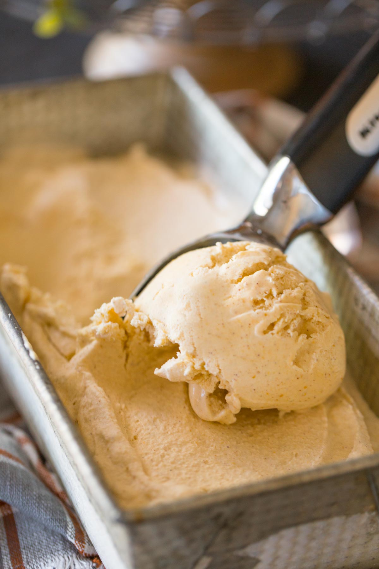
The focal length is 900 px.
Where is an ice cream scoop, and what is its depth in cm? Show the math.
Location: (243, 330)
Endpoints: (148, 284), (342, 378)
Size in pixels = √((342 - 148)² + (378 - 284)²) = 216 px
Actual size ≈ 6.0 cm
Depth = focal length × actual size / size in pixels = 900 × 6.0 / 216 = 25.0 cm
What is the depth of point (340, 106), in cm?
29.5
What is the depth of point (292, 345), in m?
0.249
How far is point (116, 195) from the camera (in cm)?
35.0
